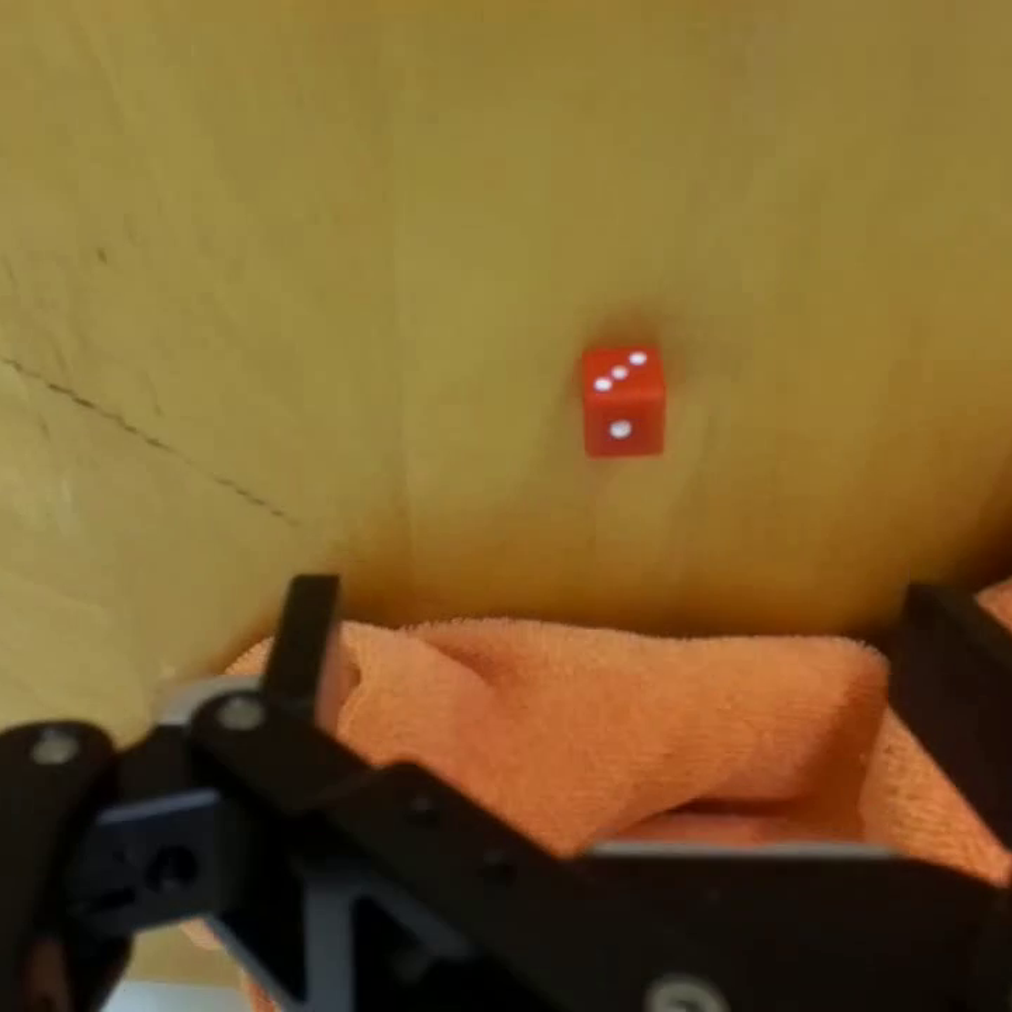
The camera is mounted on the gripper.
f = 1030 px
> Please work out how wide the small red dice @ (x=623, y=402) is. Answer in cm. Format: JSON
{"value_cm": 1.6}
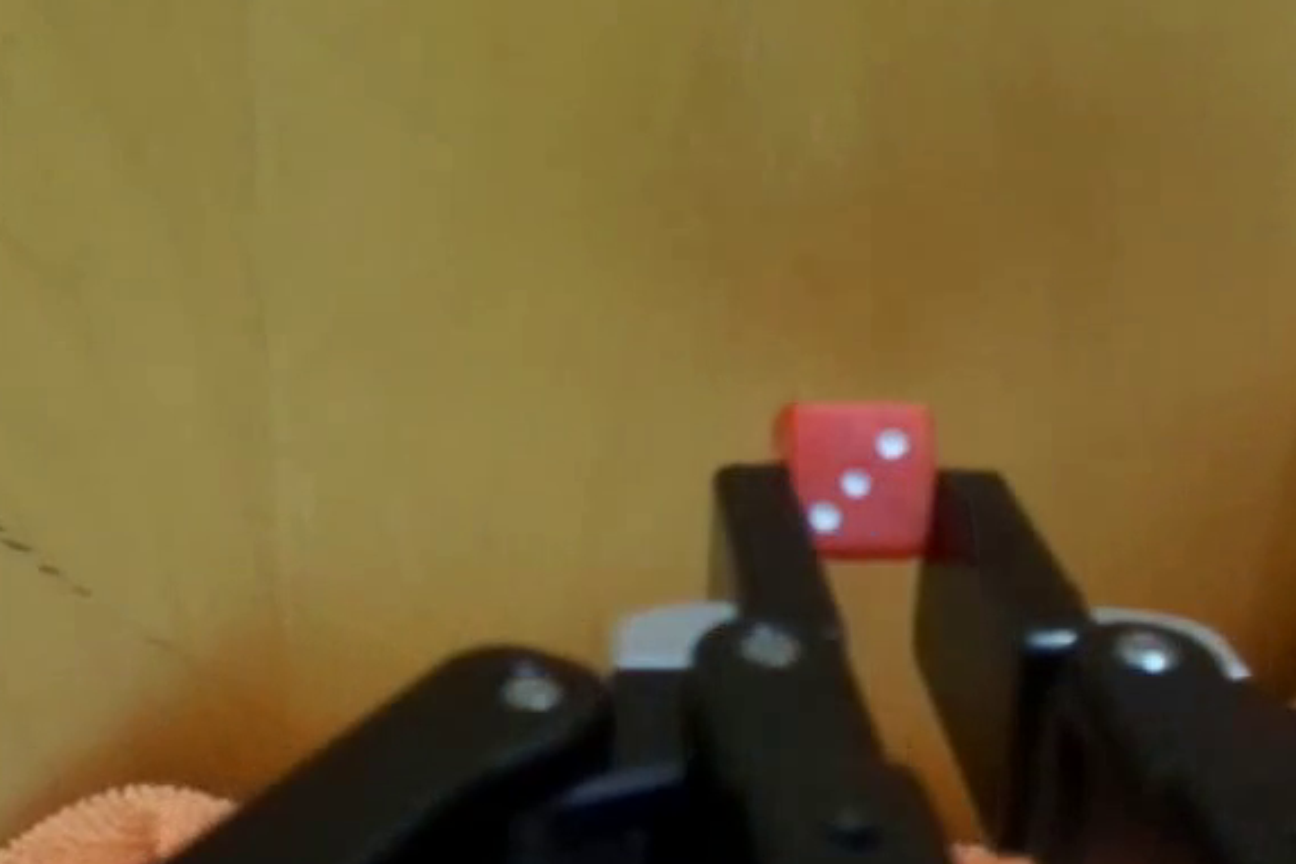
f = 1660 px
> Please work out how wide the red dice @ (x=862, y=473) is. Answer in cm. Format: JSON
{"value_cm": 1.5}
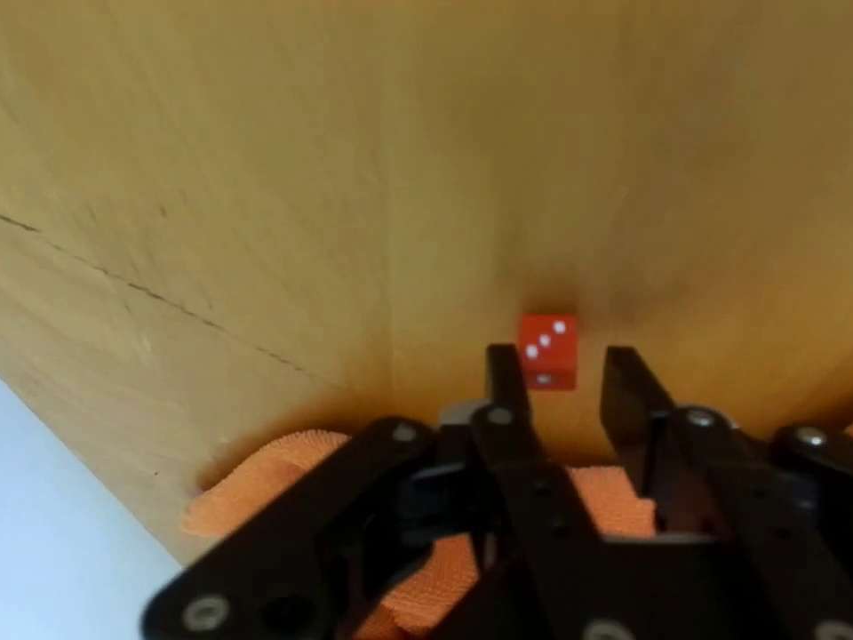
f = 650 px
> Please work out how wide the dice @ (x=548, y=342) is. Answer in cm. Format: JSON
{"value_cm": 1.5}
